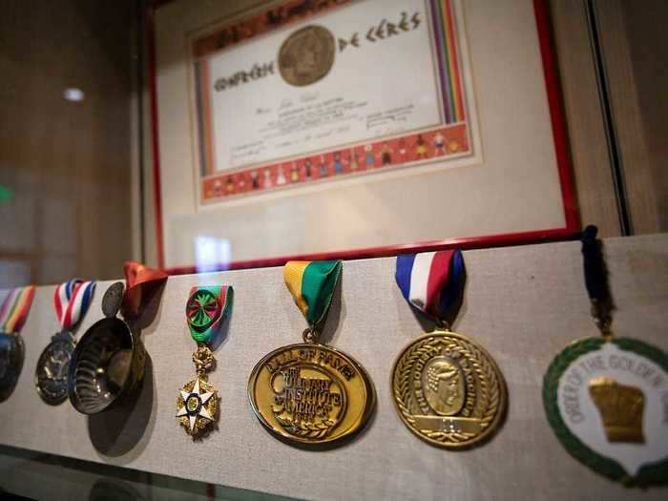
1. Which one is more distant from the lens: the medal ribbon @ column 597, row 280 or the circular gold medallion @ column 310, row 393?
The circular gold medallion.
2. Quick check: width of the green yellow and red ribbon @ column 312, row 286?
Approx. 0.040 m.
3. Jaw opening for the medal ribbon @ column 597, row 280?
Approx. 0.011 m.
4. The medal ribbon @ column 597, row 280, length end to end?
Approx. 0.057 m.
5. Looking at the picture, what's the actual width of the circular gold medallion @ column 310, row 393?
Approx. 0.076 m.
6. need width of the red white and blue ribbon @ column 431, row 280
Approx. 0.038 m.
